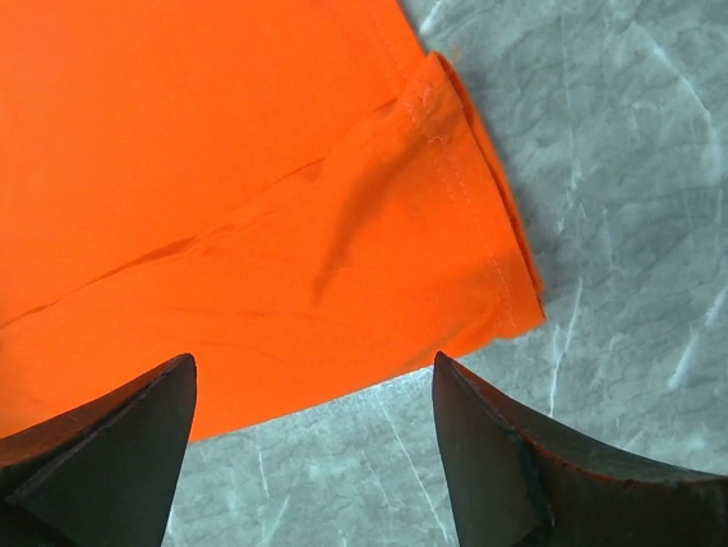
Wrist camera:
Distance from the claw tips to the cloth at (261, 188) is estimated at 5.1 inches.
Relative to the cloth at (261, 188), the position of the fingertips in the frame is lower.
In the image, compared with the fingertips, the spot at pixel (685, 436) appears lower.
